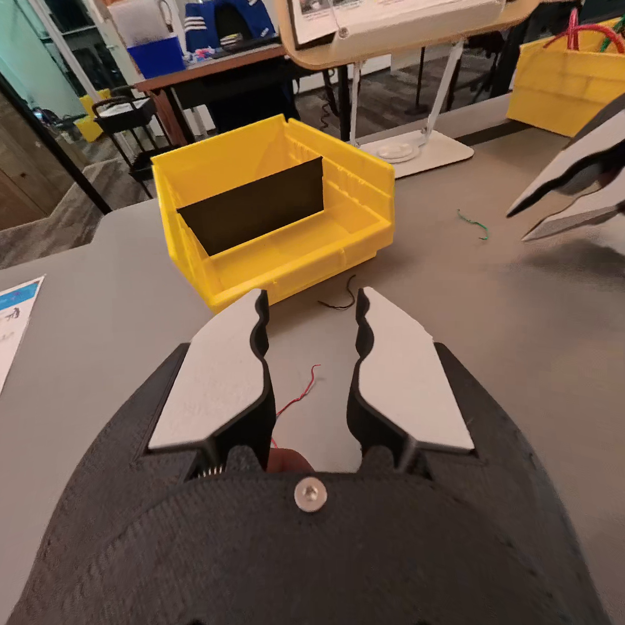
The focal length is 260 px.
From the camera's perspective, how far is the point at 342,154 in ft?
0.999

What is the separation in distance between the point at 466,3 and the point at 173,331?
520 millimetres

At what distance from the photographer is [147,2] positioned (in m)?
1.001

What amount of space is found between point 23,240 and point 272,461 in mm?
3196

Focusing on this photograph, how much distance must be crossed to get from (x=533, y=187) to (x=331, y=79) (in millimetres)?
4886

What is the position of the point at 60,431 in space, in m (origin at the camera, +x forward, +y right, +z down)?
(0.240, -0.231, 0.109)

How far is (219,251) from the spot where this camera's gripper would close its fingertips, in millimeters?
274

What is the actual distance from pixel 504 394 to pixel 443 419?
17.9 cm

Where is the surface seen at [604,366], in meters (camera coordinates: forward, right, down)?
(0.201, 0.224, 0.041)

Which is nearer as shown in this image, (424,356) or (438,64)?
(424,356)

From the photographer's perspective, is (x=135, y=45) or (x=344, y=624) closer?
(x=344, y=624)

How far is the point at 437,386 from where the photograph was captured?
0.075 meters

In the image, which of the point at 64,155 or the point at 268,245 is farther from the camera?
the point at 64,155

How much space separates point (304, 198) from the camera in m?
0.371

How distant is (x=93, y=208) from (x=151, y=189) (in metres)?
0.531

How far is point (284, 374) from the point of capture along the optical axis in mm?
241

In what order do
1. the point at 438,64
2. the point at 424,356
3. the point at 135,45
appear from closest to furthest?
the point at 424,356
the point at 135,45
the point at 438,64

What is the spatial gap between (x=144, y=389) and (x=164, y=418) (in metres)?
0.014

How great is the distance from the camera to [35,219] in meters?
2.388

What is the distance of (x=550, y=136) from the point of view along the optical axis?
0.442 metres

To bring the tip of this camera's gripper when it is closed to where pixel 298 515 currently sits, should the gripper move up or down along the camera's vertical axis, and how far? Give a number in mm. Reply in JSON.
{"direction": "down", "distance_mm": 47}

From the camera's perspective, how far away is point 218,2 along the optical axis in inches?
61.09

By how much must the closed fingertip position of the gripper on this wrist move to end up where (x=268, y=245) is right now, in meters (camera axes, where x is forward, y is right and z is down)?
(0.226, -0.062, -0.084)

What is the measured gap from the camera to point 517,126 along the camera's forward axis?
19.17 inches

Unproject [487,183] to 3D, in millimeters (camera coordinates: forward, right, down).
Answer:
(384, 257, -190)

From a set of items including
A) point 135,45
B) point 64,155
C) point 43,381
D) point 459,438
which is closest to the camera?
point 459,438

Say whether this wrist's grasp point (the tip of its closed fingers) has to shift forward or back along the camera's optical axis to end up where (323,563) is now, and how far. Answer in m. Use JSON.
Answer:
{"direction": "back", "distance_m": 0.101}
